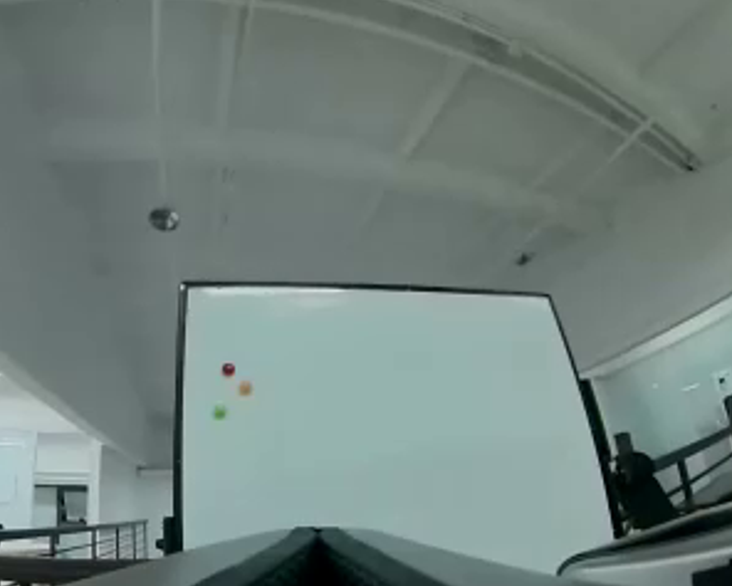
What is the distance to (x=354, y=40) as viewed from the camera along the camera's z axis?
2189 millimetres

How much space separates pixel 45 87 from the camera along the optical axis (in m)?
1.798

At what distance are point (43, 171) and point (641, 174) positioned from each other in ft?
17.348

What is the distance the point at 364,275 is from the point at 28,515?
16.611 feet

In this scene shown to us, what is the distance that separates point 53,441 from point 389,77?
17.763 ft

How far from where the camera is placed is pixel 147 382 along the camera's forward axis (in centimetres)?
447.3

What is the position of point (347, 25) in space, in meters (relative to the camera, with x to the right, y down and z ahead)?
(-0.074, -1.647, 2.103)

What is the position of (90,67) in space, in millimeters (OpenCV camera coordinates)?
(-1643, -1484, 1831)

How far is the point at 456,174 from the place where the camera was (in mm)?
3273

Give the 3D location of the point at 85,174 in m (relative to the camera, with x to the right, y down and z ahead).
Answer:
(-2.105, -0.994, 2.387)

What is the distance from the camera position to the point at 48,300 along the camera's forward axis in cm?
227.1

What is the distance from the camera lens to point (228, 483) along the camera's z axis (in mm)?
672

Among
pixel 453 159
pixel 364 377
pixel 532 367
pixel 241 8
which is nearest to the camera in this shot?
pixel 364 377

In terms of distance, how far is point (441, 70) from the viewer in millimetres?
2458

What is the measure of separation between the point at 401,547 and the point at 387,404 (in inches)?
32.28

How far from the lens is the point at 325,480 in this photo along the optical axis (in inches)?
29.06

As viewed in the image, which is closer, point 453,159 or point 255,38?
point 255,38

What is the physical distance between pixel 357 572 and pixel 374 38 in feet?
8.905

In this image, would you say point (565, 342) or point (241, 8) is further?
point (241, 8)

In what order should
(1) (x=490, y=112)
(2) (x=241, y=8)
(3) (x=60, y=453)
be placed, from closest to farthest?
(2) (x=241, y=8), (1) (x=490, y=112), (3) (x=60, y=453)

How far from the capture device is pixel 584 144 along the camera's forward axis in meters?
3.142

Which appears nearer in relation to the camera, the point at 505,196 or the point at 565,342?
the point at 565,342

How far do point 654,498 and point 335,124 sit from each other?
3.011 metres
